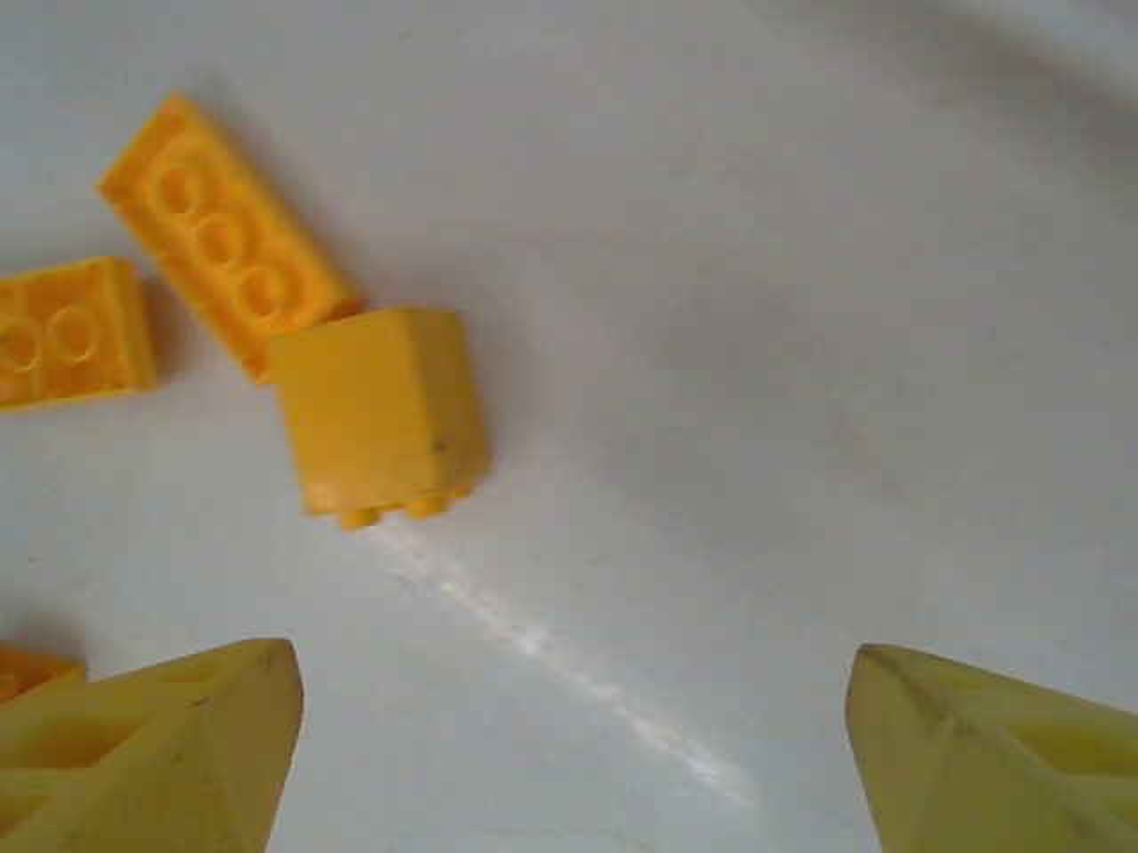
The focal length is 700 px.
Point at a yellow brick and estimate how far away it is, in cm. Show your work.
Pixel: (223, 239)
Endpoints: (171, 280), (273, 194)
Span in pixels = √((273 − 171)² + (280 − 194)²) = 133 px
Physical span ≈ 3.3 cm
Depth = focal length × physical span ÷ span in pixels = 700 × 3.3 ÷ 133 = 17.4 cm
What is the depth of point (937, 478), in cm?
14.9
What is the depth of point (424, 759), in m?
0.18
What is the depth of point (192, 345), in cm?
18.1
